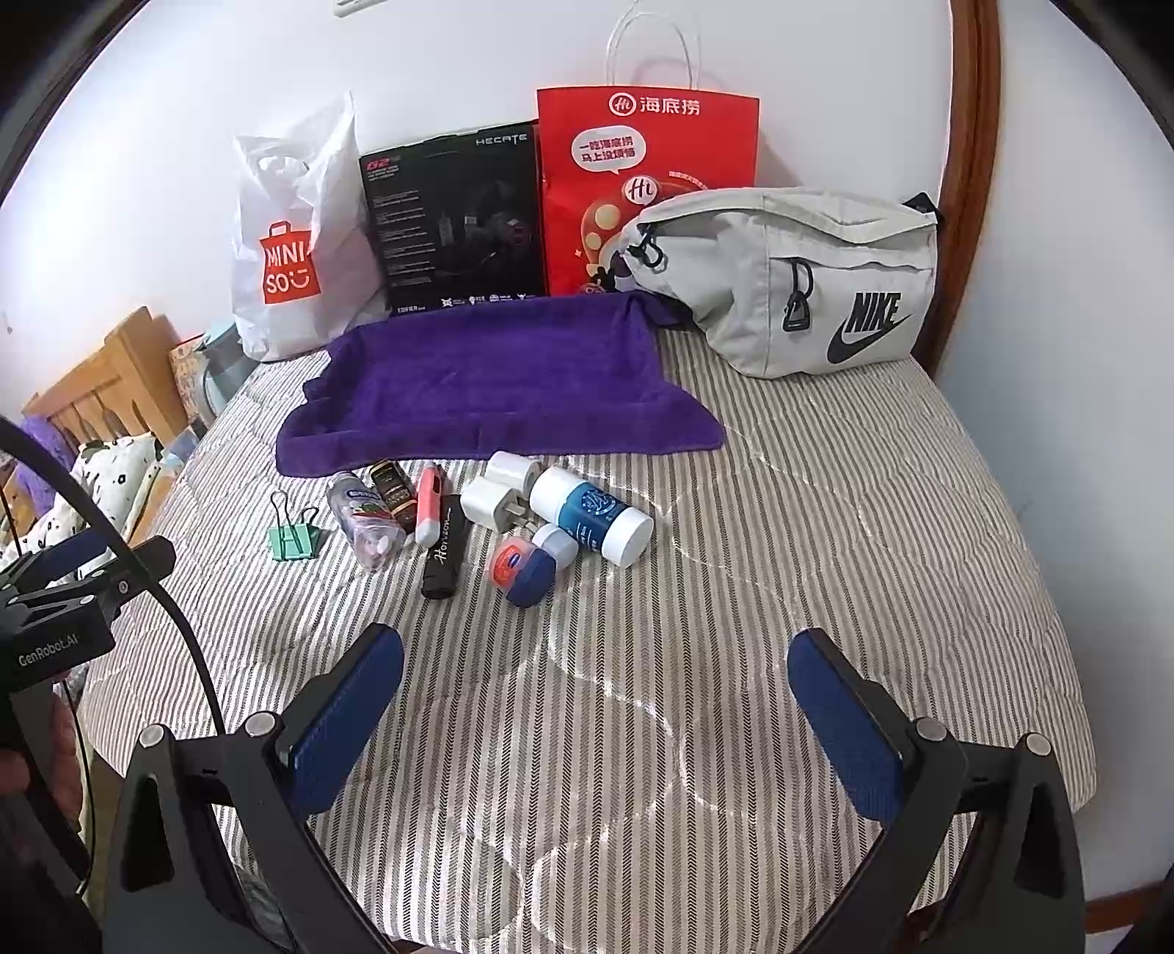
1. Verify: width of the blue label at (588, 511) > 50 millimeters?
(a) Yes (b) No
b
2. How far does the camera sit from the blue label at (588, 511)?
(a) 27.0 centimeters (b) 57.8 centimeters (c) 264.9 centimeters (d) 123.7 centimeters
a
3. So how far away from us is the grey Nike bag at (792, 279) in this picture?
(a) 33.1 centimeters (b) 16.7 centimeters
a
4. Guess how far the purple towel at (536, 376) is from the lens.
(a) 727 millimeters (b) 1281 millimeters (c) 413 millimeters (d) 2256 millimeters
c
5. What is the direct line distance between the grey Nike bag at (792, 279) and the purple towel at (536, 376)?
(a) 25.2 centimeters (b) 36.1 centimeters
a
